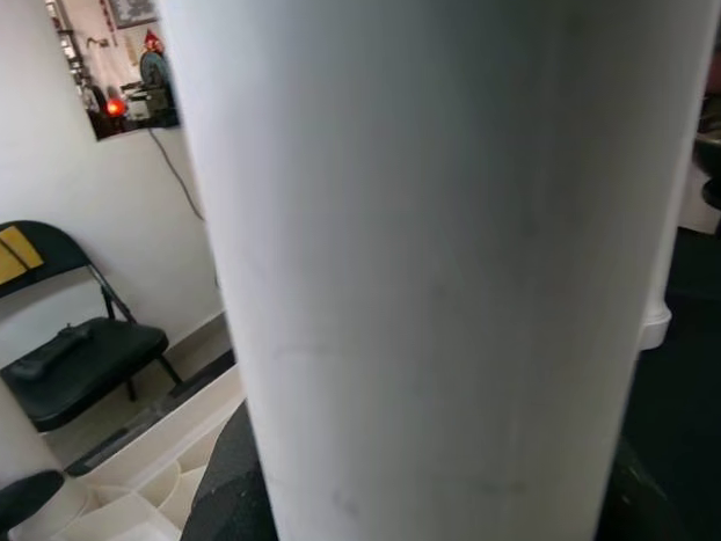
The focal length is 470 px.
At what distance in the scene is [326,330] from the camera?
0.053m

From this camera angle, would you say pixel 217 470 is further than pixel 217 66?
Yes

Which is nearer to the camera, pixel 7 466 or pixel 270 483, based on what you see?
pixel 270 483

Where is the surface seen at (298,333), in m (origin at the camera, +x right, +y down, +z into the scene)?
(-0.007, 0.007, 0.055)

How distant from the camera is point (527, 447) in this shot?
0.056 metres

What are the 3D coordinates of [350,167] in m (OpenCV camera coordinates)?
(-0.001, -0.010, 0.046)

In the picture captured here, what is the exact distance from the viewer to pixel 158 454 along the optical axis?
0.452 metres

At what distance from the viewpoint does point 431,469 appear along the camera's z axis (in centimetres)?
5.7

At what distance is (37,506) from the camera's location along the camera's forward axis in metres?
0.366

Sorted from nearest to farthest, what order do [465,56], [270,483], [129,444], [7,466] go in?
[465,56]
[270,483]
[7,466]
[129,444]

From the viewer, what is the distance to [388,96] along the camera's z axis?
1.72 inches

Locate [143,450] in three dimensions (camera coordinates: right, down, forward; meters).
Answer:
(-0.209, 0.173, 0.454)

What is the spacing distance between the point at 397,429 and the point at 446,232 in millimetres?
24

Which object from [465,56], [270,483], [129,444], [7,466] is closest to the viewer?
[465,56]

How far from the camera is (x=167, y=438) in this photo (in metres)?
0.466

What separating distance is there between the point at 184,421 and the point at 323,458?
47.8 cm

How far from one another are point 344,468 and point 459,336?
0.022 meters

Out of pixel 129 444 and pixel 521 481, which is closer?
pixel 521 481

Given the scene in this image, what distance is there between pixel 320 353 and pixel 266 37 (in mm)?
34

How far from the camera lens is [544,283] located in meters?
0.049

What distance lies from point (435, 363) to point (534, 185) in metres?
0.021

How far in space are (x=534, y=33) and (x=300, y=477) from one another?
0.057 m

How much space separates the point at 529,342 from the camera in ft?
0.169
